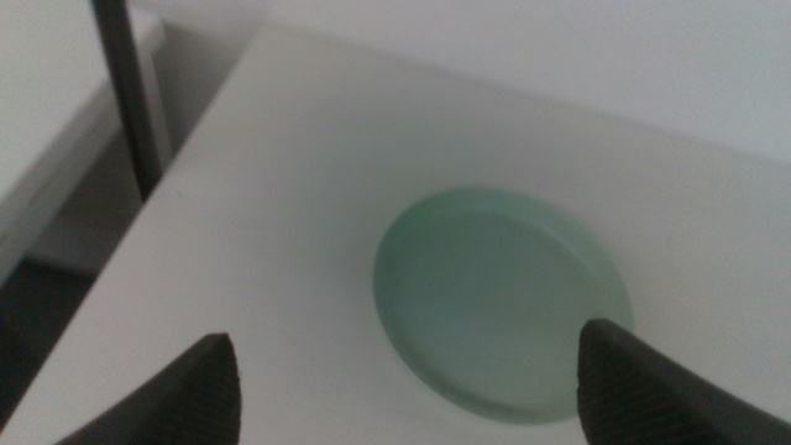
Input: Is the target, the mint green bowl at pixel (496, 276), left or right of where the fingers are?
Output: Right.
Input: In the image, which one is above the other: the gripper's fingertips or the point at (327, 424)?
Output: The gripper's fingertips.
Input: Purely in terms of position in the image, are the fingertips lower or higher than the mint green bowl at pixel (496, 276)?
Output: Lower.
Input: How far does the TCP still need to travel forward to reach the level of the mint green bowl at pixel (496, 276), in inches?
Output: 10.4 inches.
